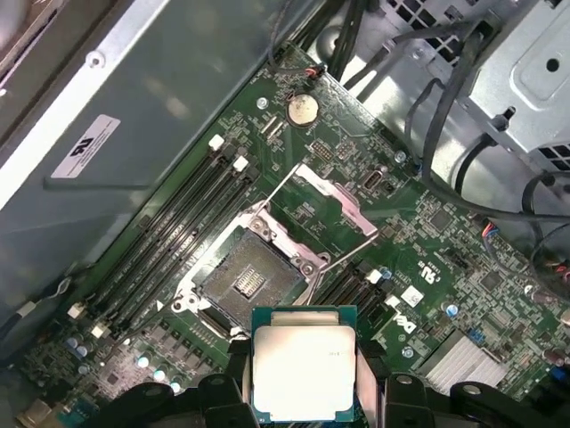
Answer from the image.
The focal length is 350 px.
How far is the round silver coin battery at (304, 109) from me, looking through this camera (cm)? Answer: About 23.5 cm from the camera.
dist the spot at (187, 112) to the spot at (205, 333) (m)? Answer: About 0.154 m.
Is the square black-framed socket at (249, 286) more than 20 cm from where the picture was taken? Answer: Yes
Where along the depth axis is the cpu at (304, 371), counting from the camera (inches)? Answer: That's 5.7 in.
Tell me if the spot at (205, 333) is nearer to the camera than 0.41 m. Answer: Yes
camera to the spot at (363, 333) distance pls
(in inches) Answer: Roughly 9.3 in.
